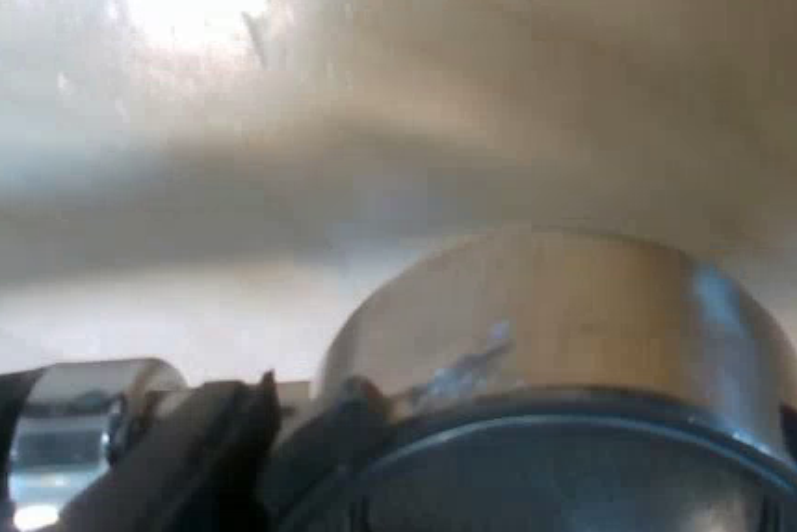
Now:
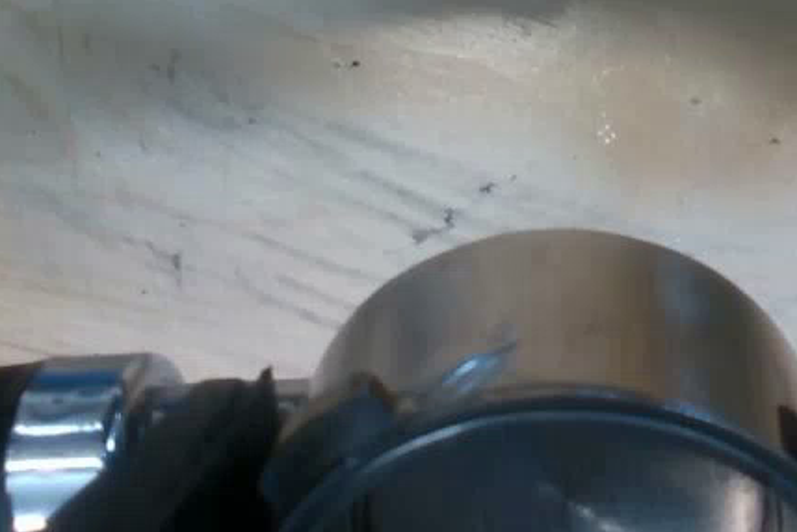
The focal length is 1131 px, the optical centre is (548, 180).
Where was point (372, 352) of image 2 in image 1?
on the gripper
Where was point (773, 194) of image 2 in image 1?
hidden
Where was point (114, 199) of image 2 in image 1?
out of view
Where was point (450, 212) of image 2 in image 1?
hidden
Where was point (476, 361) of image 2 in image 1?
moved
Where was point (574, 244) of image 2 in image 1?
moved
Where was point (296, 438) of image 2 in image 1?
on the gripper
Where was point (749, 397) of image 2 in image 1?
on the gripper
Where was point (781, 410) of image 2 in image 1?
on the gripper
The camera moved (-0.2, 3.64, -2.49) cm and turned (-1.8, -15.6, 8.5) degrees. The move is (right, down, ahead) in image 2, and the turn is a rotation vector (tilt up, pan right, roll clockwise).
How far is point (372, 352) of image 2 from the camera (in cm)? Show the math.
Match in image 1: it moves with the camera, so can't triangulate
Estimated depth ≈ 10.4 cm
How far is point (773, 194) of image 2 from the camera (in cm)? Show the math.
Match in image 1: hidden, so can't triangulate
Estimated depth ≈ 22.5 cm
